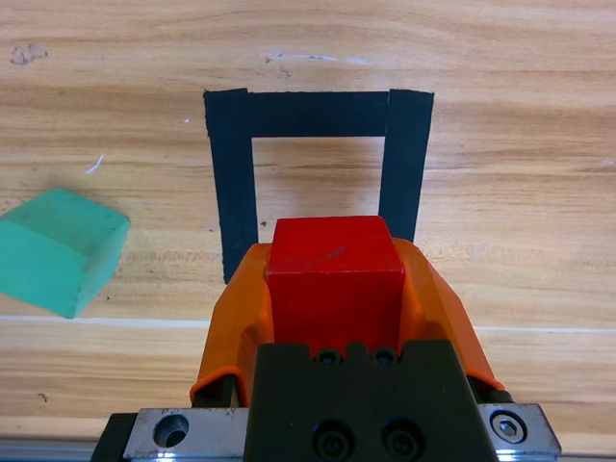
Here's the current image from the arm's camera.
(1) Based on this photo, what's the distance between the red cube @ 334,279 and point 105,308?
Solution: around 17.6 cm
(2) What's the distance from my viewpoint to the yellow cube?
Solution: I can't tell, because I don't see any yellow cube.
(3) For point 407,282 and point 494,365, whose distance to the camera is larger?
Solution: point 494,365
